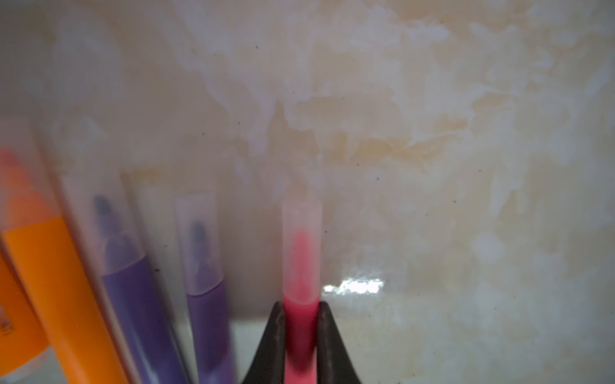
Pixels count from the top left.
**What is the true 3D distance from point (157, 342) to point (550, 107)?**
Approximately 19.2 centimeters.

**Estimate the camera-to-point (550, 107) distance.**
Approximately 9.3 centimeters.

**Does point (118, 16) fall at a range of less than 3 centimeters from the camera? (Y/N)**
N.

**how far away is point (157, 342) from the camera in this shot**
Approximately 9.0 centimeters.

